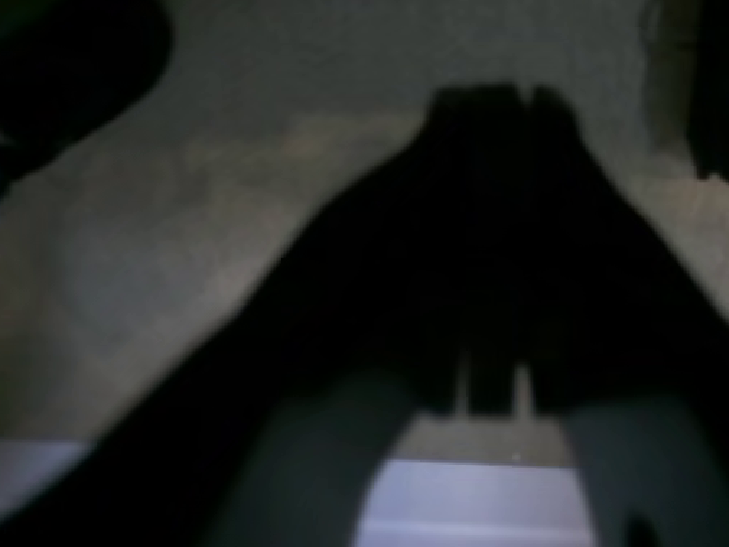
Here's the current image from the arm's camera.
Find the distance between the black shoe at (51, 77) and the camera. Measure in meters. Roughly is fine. about 0.69 m
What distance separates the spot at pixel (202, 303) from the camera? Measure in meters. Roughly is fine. about 1.00 m
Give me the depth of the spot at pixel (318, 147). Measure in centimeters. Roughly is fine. about 79 cm
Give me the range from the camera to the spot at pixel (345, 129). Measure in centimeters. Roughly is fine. about 77 cm
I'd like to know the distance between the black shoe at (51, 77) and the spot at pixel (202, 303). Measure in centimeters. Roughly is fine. about 38 cm
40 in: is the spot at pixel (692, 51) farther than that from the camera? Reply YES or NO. NO
